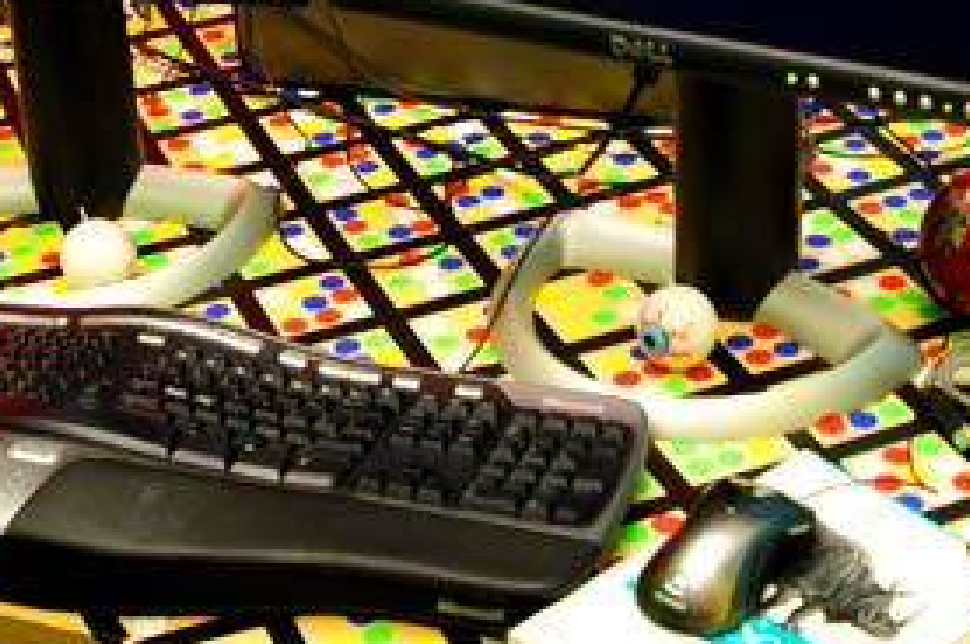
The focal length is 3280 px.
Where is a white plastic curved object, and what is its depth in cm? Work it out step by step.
Position in the image: (782, 309)
Edges: (499, 285), (908, 379)
Span in pixels = √((908 − 499)² + (379 − 285)²) = 420 px
Actual span ≈ 27.4 cm
Depth = focal length × actual span / span in pixels = 3280 × 27.4 / 420 = 214.0 cm
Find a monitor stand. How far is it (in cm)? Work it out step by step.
Position in the image: (723, 267)
Edges: (565, 211), (919, 369)
Span in pixels = √((919 − 565)² + (369 − 211)²) = 388 px
Actual span ≈ 25.3 cm
Depth = focal length × actual span / span in pixels = 3280 × 25.3 / 388 = 213.9 cm
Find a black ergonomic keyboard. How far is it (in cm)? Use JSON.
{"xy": [225, 474], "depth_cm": 197.0}
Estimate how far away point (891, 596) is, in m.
1.88
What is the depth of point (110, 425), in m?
2.00
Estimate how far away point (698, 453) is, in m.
2.05
